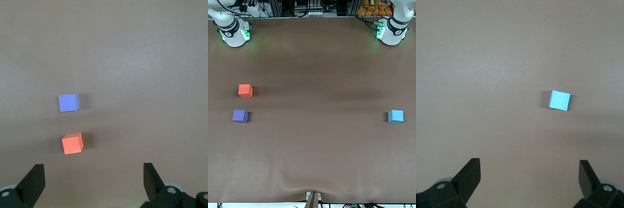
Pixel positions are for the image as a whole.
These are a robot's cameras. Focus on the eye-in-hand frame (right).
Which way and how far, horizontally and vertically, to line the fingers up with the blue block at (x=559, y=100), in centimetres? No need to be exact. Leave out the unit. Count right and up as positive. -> 8, 4
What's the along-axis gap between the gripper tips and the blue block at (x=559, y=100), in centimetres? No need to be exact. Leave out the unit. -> 42
